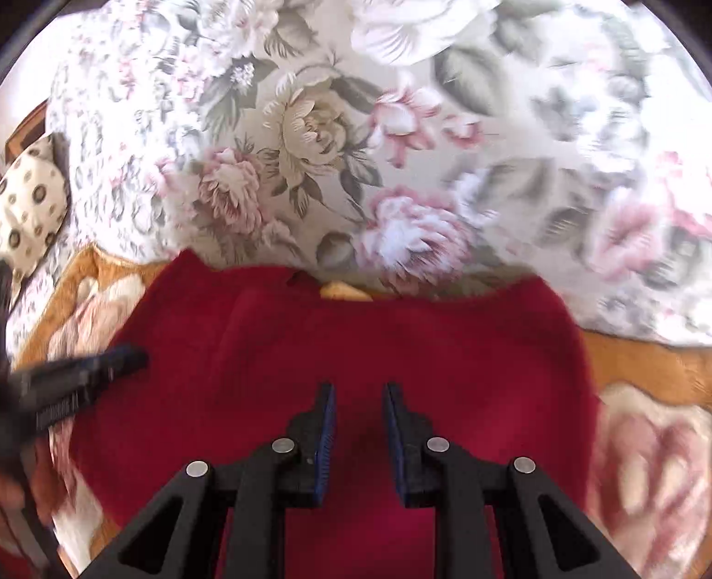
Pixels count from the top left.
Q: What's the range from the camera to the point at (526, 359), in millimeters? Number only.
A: 134
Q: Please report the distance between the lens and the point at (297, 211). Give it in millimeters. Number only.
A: 207
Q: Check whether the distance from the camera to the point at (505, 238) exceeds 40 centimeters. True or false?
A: false
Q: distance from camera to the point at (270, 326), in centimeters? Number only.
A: 19.2
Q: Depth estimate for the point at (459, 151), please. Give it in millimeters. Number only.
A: 147
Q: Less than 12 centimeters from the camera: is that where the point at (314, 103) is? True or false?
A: false
